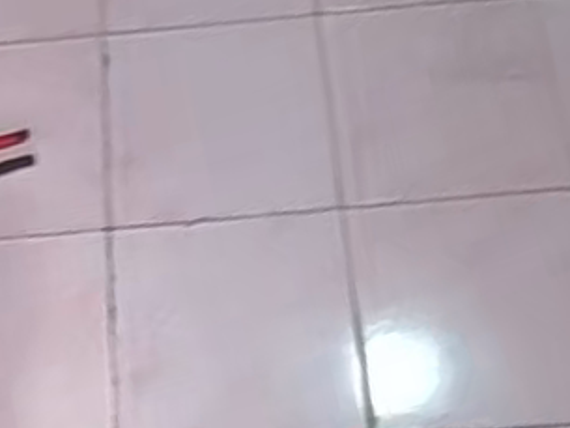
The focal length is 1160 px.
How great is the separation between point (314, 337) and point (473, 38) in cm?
46.9

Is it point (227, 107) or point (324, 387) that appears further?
point (227, 107)

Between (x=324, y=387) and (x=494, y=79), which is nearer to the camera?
(x=324, y=387)

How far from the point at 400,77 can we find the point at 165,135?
1.068 ft

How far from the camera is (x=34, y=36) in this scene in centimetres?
162.6

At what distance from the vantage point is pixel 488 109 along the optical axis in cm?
153.9

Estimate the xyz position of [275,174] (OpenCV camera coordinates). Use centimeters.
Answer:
(-1.2, -5.2, 152.3)

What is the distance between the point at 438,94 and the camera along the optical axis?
1548 mm

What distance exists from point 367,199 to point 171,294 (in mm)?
283

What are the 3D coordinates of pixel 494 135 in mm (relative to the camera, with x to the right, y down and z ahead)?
(272, -102, 1529)

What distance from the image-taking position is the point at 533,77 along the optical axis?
5.087 feet

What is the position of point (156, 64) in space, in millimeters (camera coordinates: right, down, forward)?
(-180, -209, 1606)

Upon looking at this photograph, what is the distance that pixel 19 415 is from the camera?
4.581 ft

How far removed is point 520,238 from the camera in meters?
1.48

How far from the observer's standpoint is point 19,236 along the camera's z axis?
4.907 feet

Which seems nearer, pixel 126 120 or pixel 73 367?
pixel 73 367

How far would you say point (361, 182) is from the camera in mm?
1517

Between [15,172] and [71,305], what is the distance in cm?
20.4

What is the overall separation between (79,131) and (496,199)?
558mm

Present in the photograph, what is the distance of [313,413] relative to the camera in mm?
1388

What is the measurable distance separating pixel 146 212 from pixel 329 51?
337 mm
